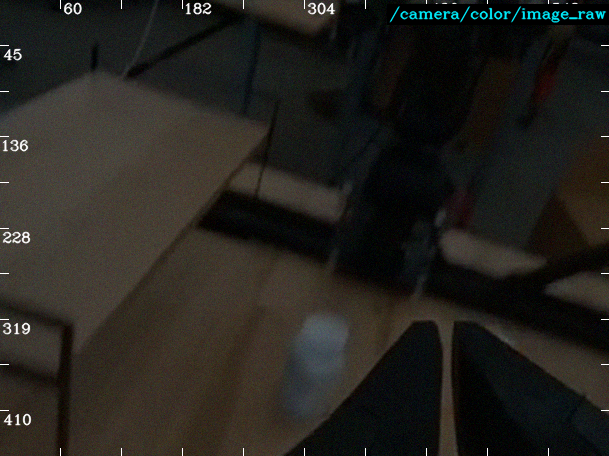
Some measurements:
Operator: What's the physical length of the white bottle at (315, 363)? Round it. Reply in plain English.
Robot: The span of the white bottle at (315, 363) along its longest direction is 9 centimeters.
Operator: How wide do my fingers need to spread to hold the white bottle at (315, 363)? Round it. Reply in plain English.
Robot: The white bottle at (315, 363) is approximately 5 centimeters in width.
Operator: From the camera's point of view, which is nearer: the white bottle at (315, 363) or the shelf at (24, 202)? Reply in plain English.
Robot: In the depth comparison of the white bottle at (315, 363) and the shelf at (24, 202), the closer one is the shelf.
